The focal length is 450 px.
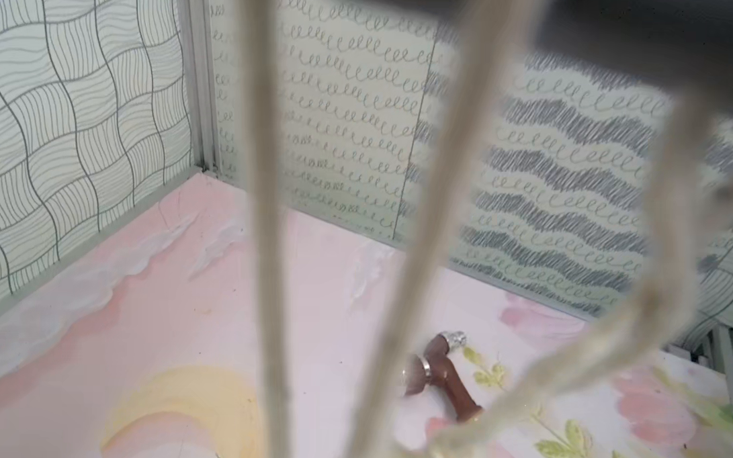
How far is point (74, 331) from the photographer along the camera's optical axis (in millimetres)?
434

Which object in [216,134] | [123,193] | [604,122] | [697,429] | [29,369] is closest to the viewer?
[29,369]

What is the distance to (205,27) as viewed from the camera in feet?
2.158

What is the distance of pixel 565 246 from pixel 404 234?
0.678 ft

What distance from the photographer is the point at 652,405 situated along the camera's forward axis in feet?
1.617

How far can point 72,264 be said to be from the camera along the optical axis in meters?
0.510

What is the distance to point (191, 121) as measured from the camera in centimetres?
71.9

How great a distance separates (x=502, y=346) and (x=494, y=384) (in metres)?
0.054

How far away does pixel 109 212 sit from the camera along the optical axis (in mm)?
596

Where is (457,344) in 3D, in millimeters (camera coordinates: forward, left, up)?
(497, -92, -118)

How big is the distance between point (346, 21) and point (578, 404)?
0.481 m

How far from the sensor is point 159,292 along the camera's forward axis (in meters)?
0.497

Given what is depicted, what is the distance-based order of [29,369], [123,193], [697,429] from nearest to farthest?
1. [29,369]
2. [697,429]
3. [123,193]

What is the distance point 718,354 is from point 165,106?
758 millimetres

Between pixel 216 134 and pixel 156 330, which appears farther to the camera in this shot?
pixel 216 134

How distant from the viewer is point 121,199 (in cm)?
61.3

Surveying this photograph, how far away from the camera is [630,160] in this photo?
0.553 metres

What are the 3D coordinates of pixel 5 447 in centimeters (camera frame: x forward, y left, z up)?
(33.0, 31.5, -17.8)

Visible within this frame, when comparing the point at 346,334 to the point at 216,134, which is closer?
the point at 346,334

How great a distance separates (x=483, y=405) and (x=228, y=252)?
345 mm

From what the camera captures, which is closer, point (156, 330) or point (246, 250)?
point (156, 330)

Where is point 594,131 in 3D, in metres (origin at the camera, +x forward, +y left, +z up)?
(0.551, -0.237, 0.093)

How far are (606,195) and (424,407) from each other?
319 millimetres
